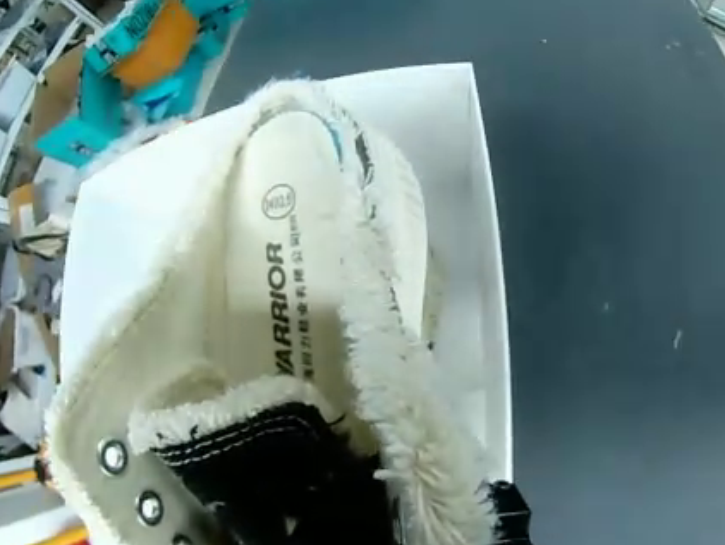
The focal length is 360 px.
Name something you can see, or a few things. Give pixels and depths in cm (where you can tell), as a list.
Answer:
- shoebox (456, 210): 27.0 cm
- printed insole (284, 279)
- shoe (344, 348)

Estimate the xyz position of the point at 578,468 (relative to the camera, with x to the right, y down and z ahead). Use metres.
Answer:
(0.163, 0.147, 0.212)

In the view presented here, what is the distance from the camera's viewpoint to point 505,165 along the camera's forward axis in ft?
0.914

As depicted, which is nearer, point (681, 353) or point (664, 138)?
point (681, 353)

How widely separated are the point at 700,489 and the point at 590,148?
1.080 feet

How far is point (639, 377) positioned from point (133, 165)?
41.1cm

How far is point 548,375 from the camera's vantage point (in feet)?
0.773

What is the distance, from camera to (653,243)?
0.231m

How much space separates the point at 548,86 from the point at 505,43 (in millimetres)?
72

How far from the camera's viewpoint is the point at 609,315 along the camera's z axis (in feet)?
0.760

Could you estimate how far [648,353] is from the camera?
215 millimetres

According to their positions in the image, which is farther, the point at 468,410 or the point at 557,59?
the point at 557,59

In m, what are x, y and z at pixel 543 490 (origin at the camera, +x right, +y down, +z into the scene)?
(0.137, 0.165, 0.216)

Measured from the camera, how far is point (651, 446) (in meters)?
0.197

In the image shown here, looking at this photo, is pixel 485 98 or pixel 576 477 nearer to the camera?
pixel 576 477

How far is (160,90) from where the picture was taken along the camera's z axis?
1.323m

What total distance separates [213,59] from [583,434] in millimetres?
2039

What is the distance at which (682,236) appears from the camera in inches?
8.81
